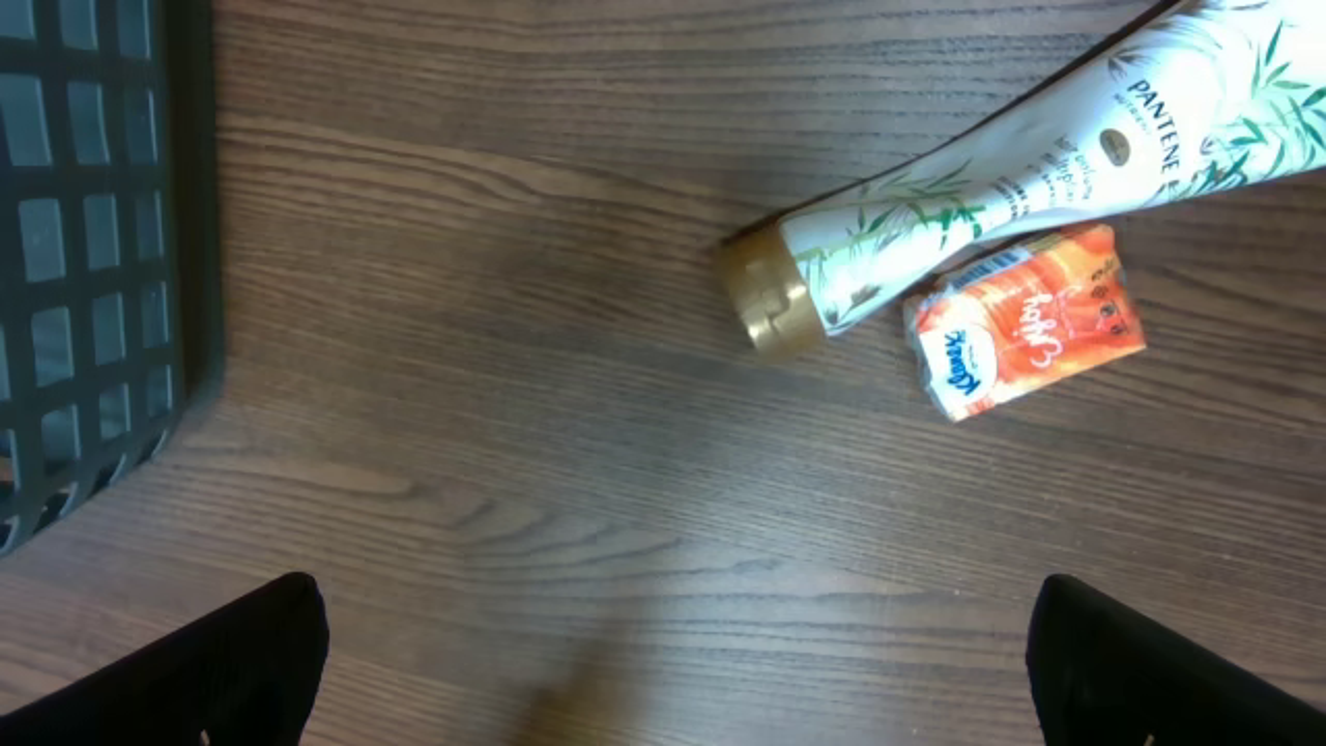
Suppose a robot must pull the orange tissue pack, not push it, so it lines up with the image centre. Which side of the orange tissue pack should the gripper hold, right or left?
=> left
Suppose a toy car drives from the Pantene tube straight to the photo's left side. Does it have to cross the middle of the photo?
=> yes
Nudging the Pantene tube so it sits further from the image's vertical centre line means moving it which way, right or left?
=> right
